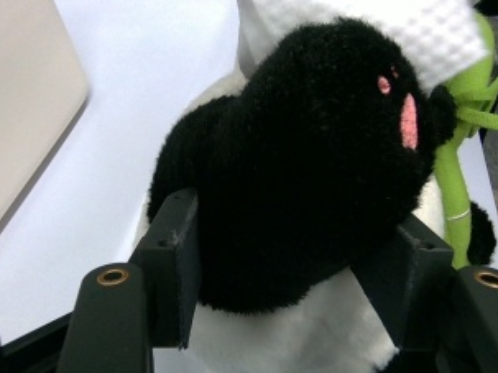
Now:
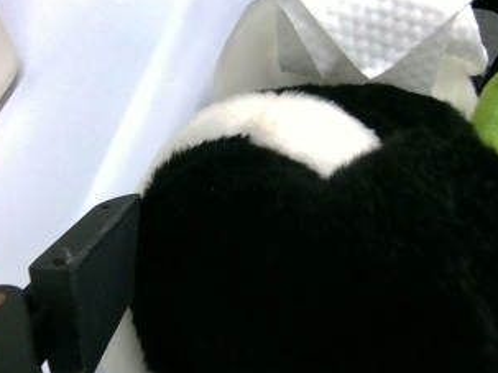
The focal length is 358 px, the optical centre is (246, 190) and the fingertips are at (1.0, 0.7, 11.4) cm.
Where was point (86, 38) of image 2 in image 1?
[142, 64]
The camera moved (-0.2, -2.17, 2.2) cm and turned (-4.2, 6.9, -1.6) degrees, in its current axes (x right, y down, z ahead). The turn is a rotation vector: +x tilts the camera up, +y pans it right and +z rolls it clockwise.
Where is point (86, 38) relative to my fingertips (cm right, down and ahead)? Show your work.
Match in image 1: (142, 64)
Lens distortion: small
Without the rotation = (142, 64) rotated by (4.2, -6.9, 1.6) degrees = (94, 24)
Disparity in y = 24 - 38 = -14 px
Pixels from centre = 24 - 190 = -166 px
Depth = (focal length · move down - pixels from centre · move ahead) / disparity = (358 · (-2.17) - (-166) · 2.2) / (-14) = (-776.86 - (-365.2)) / (-14) = -411.66 / (-14) = 29.4 cm
Right of the camera ≈ -13.3 cm
Down from the camera ≈ -12.6 cm
From the fingertips = (right, down, depth) - fingertips = (-13.3, -12.6, 29.4) - (1.0, 0.7, 11.4) = (-14.3, -13.3, 18.0) cm
Would the fingertips close on that exact spot? no
